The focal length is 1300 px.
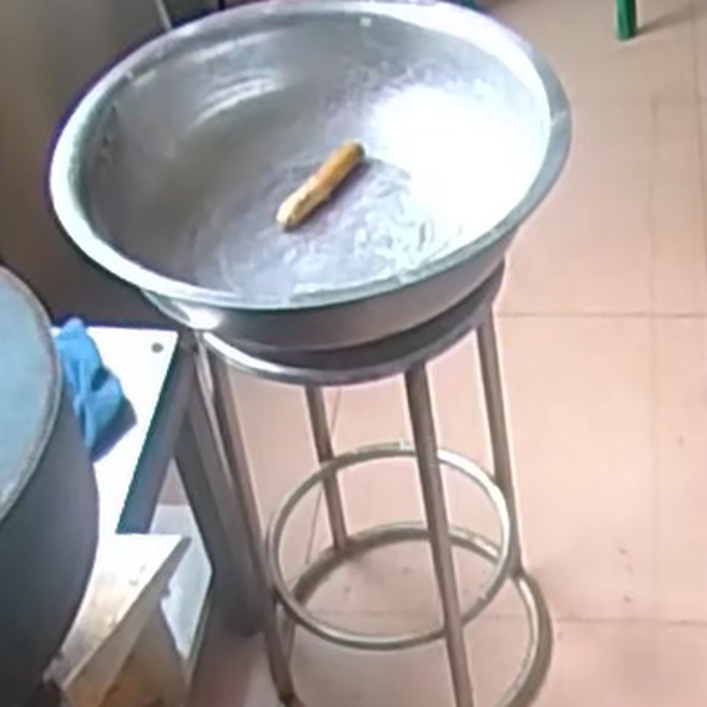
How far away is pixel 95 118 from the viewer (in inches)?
46.99

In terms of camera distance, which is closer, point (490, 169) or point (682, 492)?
point (490, 169)

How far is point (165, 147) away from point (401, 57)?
0.254 meters

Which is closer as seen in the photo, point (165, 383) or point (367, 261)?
point (367, 261)

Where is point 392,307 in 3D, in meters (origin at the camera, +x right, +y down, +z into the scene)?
(0.036, -0.042, 1.190)

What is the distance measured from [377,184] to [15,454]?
852mm

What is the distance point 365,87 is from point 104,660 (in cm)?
75.0

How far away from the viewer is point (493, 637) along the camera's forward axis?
1685 millimetres

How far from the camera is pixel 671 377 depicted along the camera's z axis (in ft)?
6.691

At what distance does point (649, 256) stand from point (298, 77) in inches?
42.95

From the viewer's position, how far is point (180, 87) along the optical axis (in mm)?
1267

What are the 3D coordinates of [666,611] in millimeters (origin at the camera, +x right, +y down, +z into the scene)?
(420, 347, 1713)

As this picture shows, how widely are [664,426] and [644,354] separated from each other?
0.163 metres

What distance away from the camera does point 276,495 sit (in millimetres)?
1609

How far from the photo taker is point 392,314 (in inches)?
46.75

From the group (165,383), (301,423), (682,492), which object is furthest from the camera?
(682,492)

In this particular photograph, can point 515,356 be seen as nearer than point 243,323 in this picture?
No

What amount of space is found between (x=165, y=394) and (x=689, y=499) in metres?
0.836

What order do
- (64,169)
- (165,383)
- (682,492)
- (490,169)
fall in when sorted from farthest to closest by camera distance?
(682,492)
(165,383)
(490,169)
(64,169)

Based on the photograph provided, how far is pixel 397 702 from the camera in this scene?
160.1 centimetres

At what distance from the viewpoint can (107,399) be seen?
52.78 inches

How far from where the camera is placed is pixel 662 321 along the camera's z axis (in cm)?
212.8

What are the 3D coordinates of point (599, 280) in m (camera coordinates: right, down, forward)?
(0.414, -0.124, 2.191)
